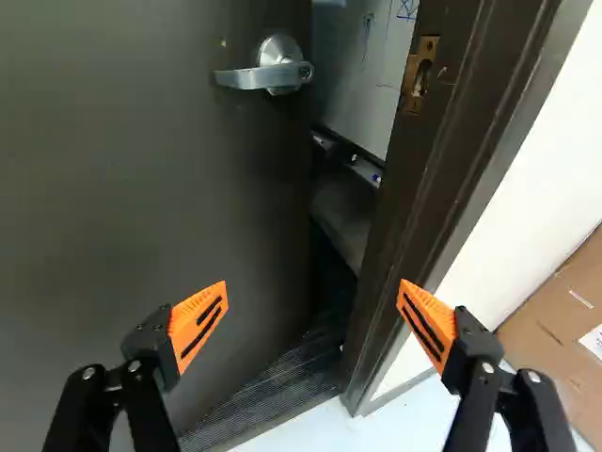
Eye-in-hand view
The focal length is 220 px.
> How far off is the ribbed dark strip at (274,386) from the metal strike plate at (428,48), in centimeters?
About 104.5cm
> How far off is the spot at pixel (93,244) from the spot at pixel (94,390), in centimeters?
About 32.6cm
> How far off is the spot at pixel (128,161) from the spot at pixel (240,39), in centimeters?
About 23.7cm
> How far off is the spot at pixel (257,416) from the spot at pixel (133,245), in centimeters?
About 76.2cm
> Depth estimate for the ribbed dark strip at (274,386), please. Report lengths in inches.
About 34.4in
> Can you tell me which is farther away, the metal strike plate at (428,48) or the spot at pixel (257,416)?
The spot at pixel (257,416)
